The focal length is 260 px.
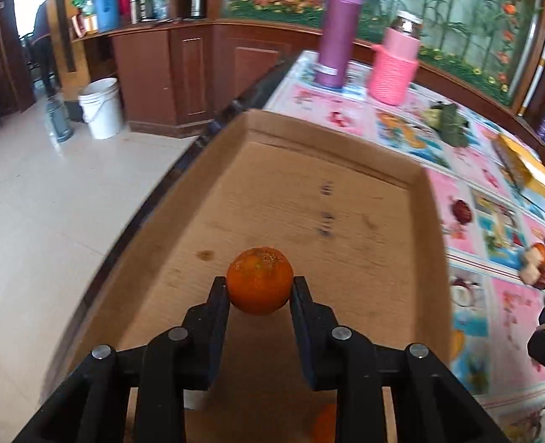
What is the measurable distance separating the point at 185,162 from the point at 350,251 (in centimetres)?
18.7

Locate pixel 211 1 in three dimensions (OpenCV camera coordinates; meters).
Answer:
(-0.303, -1.154, 0.956)

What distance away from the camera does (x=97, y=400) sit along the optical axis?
0.043 m

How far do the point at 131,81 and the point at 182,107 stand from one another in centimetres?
38.6

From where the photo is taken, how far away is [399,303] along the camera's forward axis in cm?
17.5

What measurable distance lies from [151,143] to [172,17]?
80.6 centimetres

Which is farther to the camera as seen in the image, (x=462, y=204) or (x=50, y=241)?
(x=50, y=241)

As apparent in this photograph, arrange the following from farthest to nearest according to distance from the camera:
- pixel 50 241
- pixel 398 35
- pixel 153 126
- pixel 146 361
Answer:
pixel 153 126, pixel 50 241, pixel 398 35, pixel 146 361

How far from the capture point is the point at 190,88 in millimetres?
1297

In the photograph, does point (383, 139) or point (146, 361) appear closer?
point (146, 361)

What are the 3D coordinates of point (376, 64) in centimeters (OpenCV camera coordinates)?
(19.4, -28.6, 38.2)

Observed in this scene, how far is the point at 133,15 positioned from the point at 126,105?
615 millimetres

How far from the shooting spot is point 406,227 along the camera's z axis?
226 mm

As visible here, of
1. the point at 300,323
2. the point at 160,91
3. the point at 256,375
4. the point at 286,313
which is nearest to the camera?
the point at 300,323

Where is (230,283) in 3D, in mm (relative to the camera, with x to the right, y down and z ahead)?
(-19, 28, 112)

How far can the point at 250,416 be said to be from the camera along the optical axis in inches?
4.67

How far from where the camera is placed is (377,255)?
7.89 inches

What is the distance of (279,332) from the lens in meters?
0.154

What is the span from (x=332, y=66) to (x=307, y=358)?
0.470 m

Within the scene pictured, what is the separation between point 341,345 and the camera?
0.073m

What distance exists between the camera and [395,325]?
0.536 feet

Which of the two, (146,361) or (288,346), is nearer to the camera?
(146,361)

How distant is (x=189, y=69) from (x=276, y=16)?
556mm
